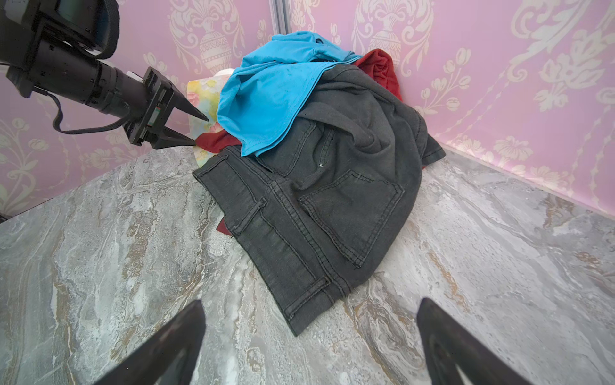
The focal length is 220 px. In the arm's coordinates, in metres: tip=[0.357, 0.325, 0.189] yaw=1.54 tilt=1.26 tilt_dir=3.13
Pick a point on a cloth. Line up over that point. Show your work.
Cloth: at (317, 202)
Going straight down, the gripper lands at: (317, 372)
Offset right in the image ≈ 0.008 m
Offset up in the image ≈ 0.167 m
Image right, in the arm's axes = (cos(yaw), sin(yaw)) = (cos(1.54), sin(1.54)) = (0.031, 1.000)
Image up, in the arm's axes = (-sin(yaw), cos(yaw)) = (-1.000, 0.031)
Move = offset right · image right + offset up · image up = 0.008 · (0.031, 1.000) + 0.167 · (-1.000, 0.031) = (-0.167, 0.013) m
Target = tip + move = (0.357, 0.325) + (-0.167, 0.013) = (0.190, 0.338) m
Length of the move = √((-0.167)² + 0.013²) = 0.168 m
Lined up before moving (within 0.02 m)? 0.168 ≥ 0.02, so no
